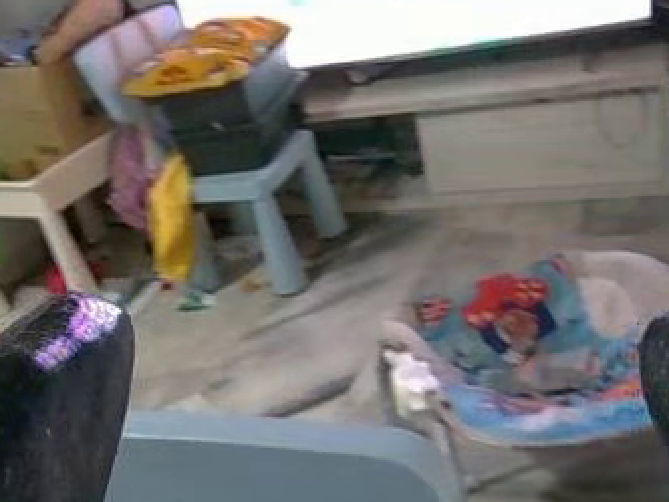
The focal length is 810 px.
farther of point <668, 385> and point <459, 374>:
point <459, 374>
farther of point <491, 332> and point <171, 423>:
point <491, 332>
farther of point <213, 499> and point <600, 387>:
point <600, 387>
